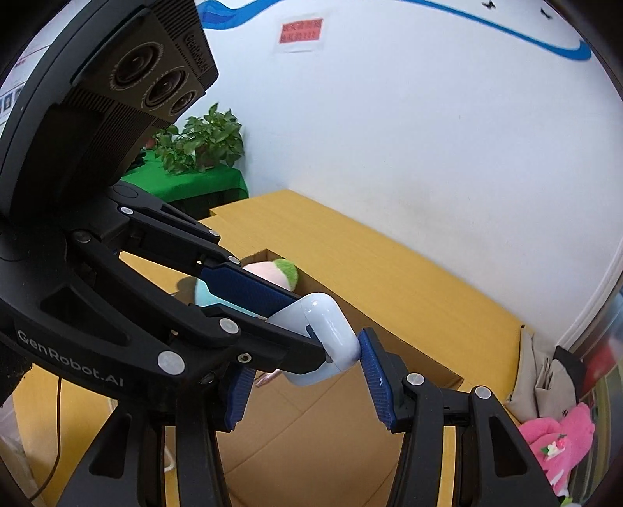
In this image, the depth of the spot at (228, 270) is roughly 111 millimetres.
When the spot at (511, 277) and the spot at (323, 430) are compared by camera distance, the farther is the spot at (511, 277).
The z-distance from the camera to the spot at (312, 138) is 832 millimetres.
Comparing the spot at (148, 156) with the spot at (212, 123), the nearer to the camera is the spot at (212, 123).
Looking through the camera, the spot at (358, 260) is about 656 millimetres away.
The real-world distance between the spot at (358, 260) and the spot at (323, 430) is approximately 462 millimetres.
